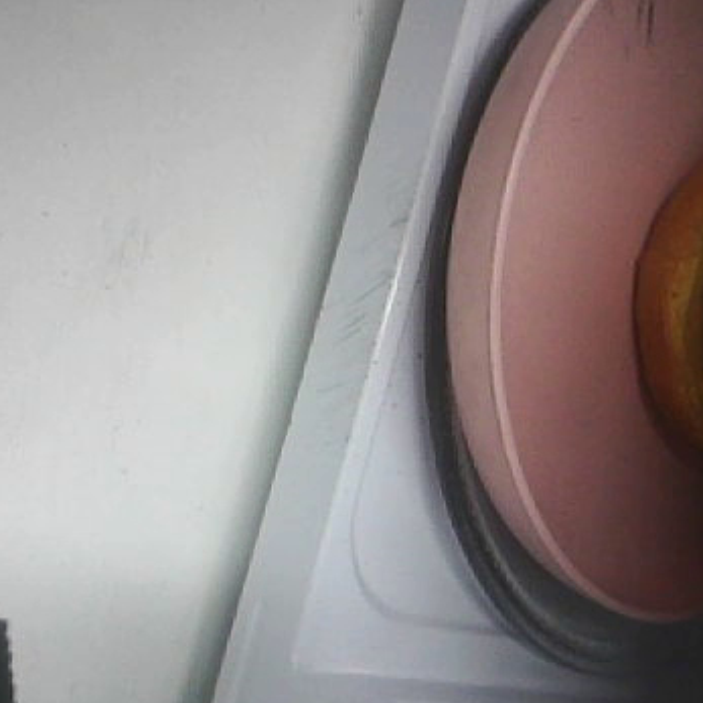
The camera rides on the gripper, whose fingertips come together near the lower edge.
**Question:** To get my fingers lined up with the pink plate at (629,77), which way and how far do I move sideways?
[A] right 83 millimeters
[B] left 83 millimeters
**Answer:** A

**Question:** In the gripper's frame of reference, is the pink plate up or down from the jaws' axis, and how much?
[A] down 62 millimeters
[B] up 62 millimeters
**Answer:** B

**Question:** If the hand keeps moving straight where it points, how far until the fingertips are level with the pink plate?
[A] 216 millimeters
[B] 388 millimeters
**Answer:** A

